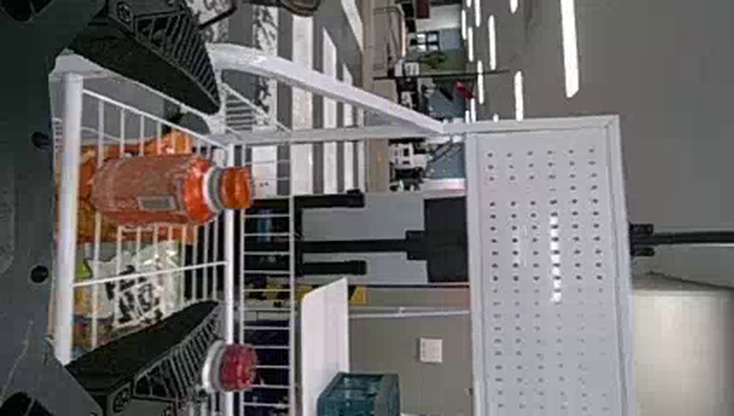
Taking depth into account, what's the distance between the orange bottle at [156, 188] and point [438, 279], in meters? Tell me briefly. About 1.33 m, straight-line.
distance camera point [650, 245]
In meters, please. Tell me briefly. Close to 1.24 m.
